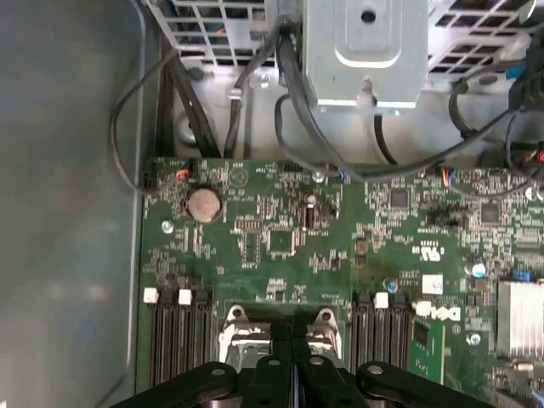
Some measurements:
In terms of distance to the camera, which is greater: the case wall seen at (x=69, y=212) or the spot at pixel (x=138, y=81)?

spot at pixel (x=138, y=81)

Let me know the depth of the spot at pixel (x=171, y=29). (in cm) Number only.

18

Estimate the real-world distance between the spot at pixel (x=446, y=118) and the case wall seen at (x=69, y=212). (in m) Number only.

0.23

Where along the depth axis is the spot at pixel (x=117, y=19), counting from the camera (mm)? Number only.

179

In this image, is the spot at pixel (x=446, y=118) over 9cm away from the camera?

yes

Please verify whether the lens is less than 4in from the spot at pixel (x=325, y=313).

no

